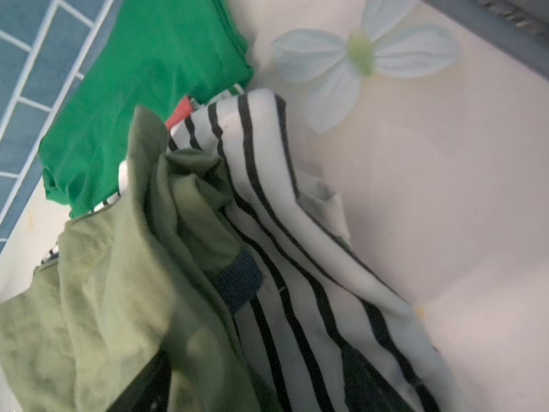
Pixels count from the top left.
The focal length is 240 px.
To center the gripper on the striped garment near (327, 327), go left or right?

right

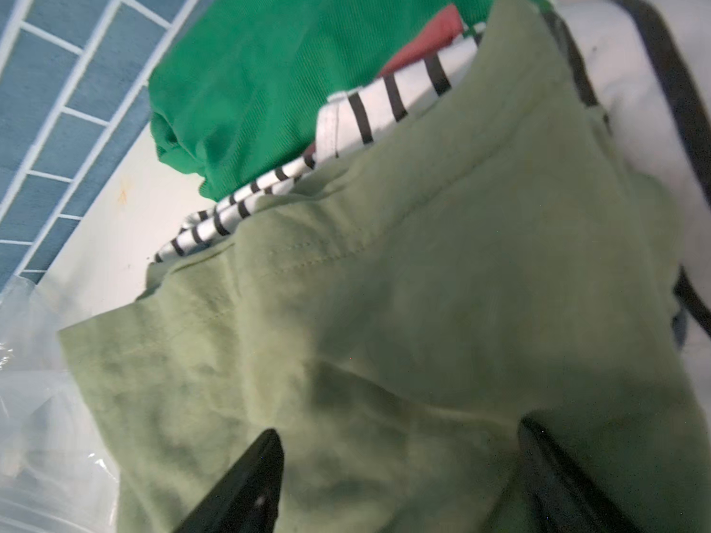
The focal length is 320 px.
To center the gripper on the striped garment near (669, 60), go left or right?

right

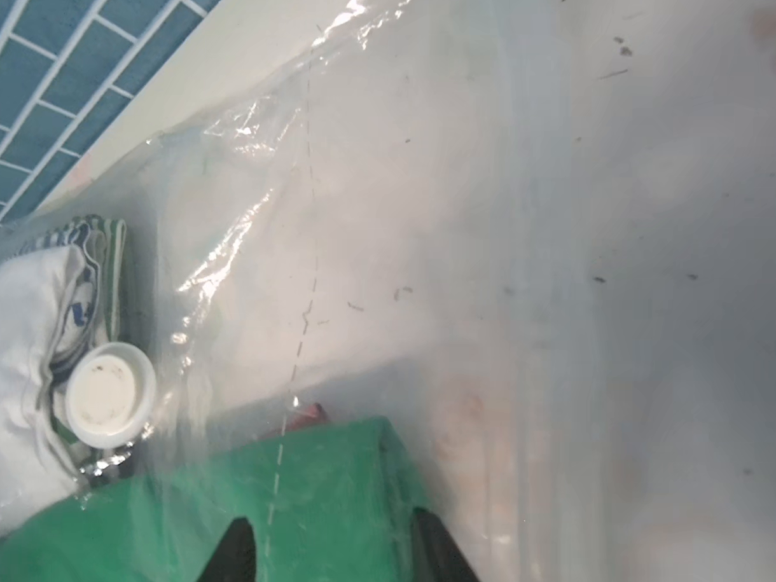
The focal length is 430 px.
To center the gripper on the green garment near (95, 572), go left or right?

left

